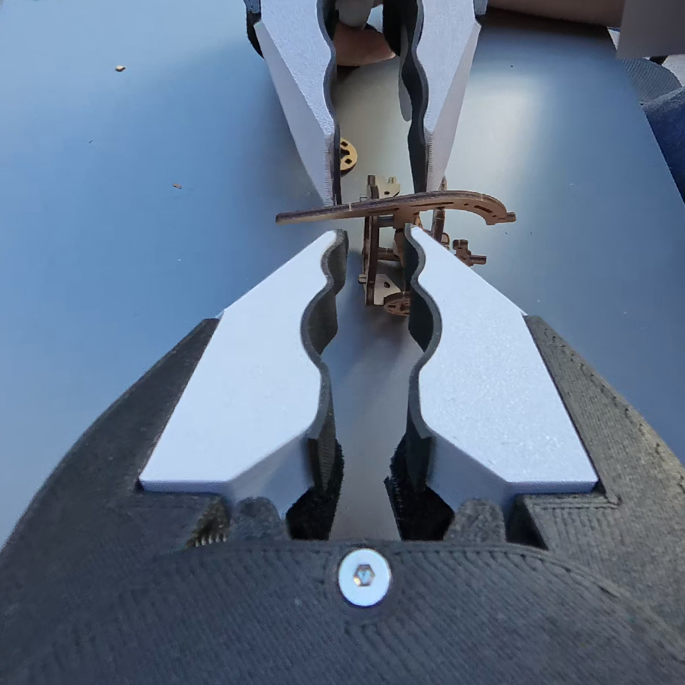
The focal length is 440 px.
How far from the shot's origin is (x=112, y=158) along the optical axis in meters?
0.18

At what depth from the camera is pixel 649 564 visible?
0.187 feet

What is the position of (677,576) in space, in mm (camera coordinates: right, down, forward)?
(41, 28, 56)

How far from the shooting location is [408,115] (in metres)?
0.18

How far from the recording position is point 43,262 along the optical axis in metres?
0.16

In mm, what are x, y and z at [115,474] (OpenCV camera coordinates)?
(-33, 18, 72)

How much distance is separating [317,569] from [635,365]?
0.634 feet

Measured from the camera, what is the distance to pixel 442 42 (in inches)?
5.05

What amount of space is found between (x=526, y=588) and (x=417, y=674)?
0.01 meters

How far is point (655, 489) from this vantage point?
0.06m

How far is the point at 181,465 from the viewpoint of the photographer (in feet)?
0.24

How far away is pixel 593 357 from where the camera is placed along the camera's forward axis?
190 millimetres

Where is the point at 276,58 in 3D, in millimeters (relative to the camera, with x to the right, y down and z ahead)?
(-21, -92, 130)

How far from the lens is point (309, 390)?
8.2cm
